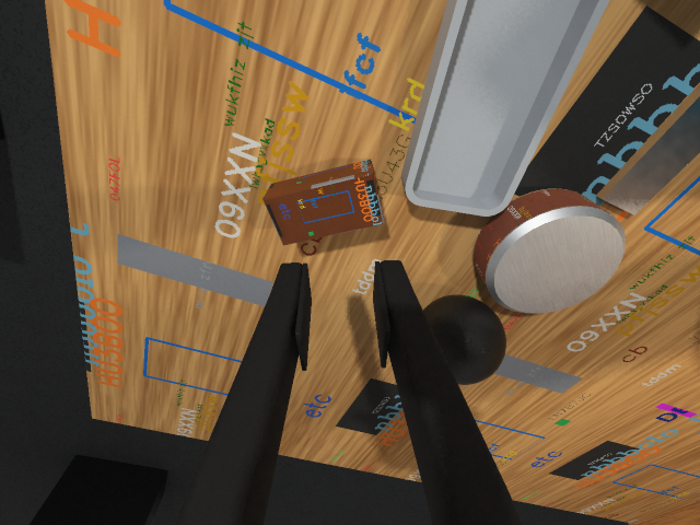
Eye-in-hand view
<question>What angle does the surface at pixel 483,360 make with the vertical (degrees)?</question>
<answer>65</answer>
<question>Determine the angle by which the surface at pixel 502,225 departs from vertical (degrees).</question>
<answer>0</answer>
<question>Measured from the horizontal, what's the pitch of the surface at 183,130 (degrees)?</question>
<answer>0</answer>
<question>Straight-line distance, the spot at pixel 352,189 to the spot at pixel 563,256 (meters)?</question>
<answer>0.138</answer>
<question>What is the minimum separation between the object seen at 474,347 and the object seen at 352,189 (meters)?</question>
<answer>0.080</answer>
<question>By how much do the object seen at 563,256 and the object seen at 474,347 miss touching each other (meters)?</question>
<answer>0.007</answer>
